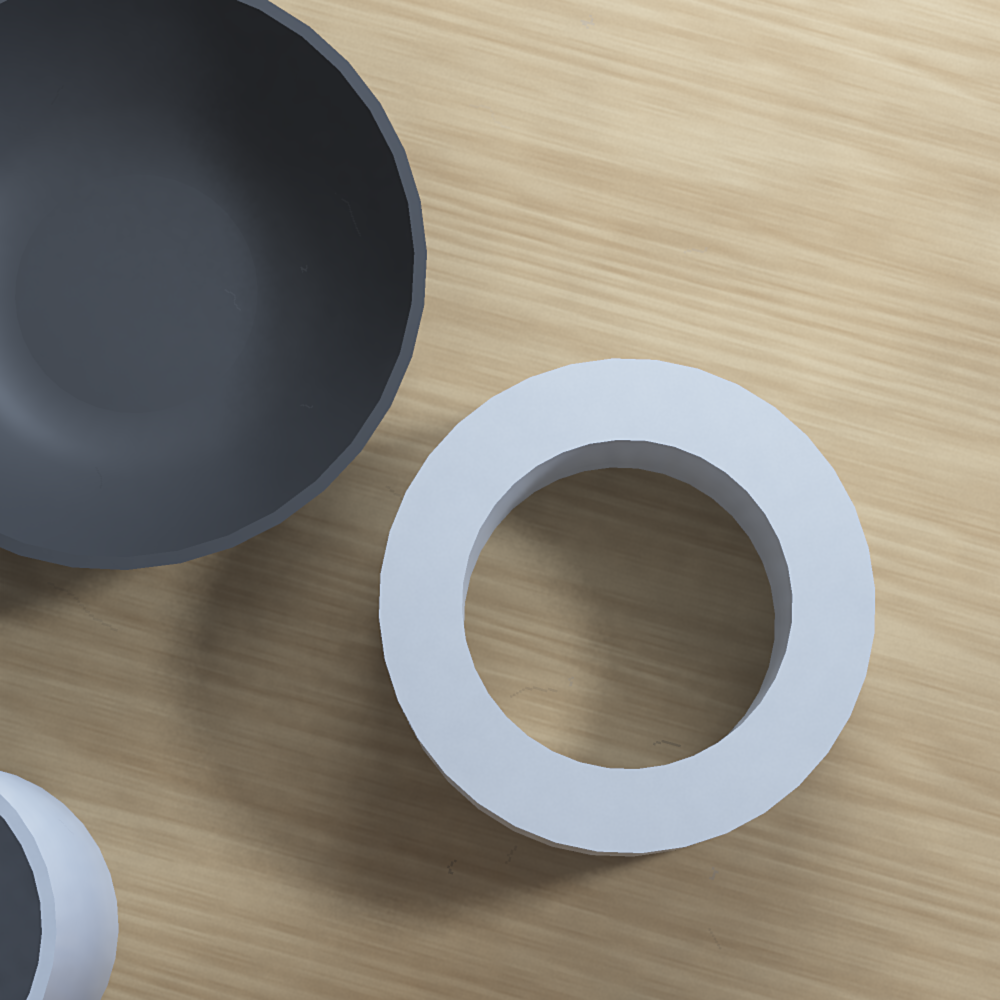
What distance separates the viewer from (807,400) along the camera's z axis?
2.667ft

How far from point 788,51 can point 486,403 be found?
13.1 cm

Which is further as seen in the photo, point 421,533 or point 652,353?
point 652,353

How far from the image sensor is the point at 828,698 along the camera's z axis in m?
0.756

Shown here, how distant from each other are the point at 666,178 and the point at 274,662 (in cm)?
15.4

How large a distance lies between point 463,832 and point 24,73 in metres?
0.213

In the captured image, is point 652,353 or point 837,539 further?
point 652,353

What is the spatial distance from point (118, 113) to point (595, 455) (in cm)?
14.7

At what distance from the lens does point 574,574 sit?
807mm

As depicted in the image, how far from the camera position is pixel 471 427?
76.3 cm

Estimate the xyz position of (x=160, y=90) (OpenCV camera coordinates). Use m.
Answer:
(-0.083, -0.100, 0.810)

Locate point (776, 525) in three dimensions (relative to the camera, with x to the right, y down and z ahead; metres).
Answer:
(0.064, 0.006, 0.761)

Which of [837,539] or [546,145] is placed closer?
[837,539]

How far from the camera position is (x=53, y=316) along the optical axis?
2.661 feet

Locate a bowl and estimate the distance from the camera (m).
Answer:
(190, 275), 0.812 m

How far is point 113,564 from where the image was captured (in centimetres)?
76.6

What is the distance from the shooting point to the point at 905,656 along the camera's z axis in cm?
80.5

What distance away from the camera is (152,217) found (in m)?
0.814
